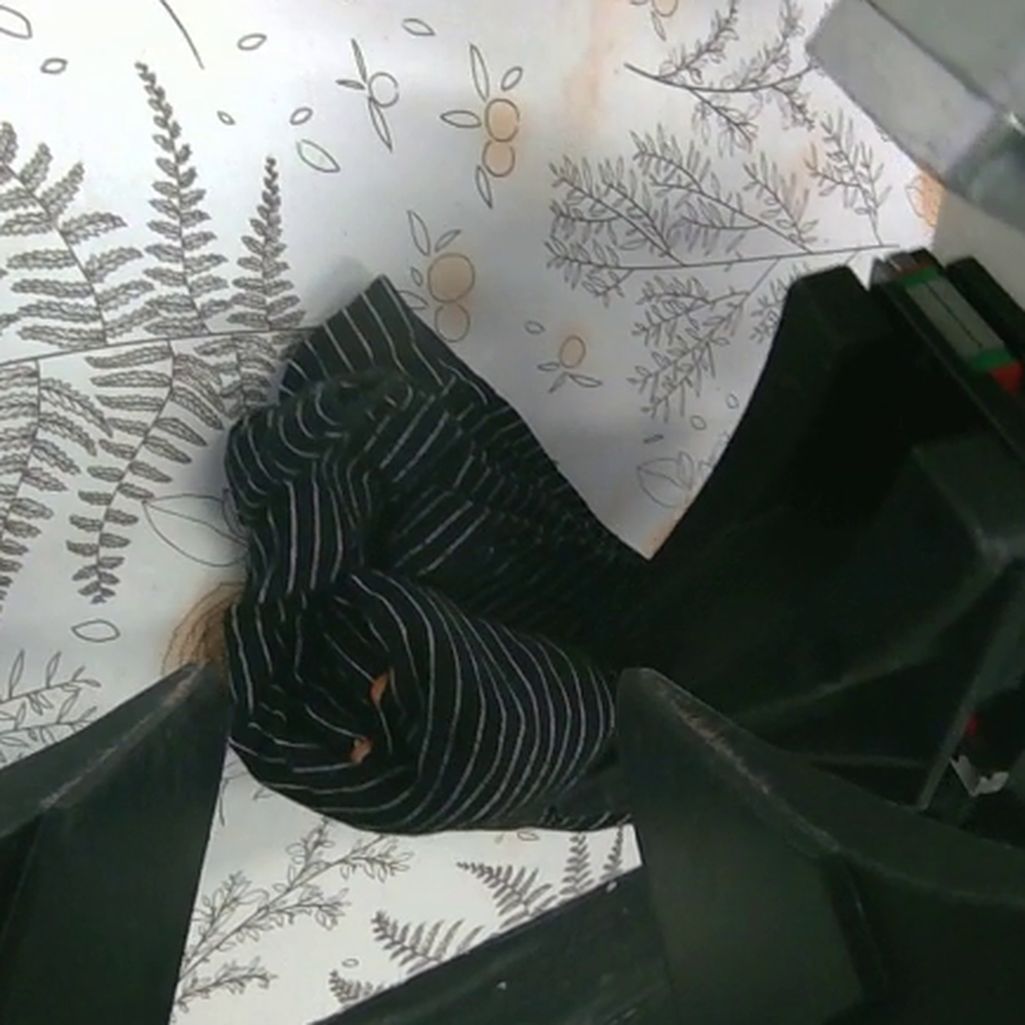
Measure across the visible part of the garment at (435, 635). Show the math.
True span ≈ 10.5 cm
Opposite edges: (435, 336), (435, 830)
Apparent span = 830 − 336 = 494 px
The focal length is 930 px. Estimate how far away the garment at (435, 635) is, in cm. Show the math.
Depth = focal length × true span ÷ apparent span = 930 × 10.5 ÷ 494 = 19.8 cm
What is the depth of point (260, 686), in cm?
19.1
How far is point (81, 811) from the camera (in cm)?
8.9
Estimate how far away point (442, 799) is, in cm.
17.9
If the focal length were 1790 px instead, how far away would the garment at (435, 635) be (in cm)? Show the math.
Depth = focal length × true span ÷ apparent span = 1790 × 10.5 ÷ 494 = 38.0 cm
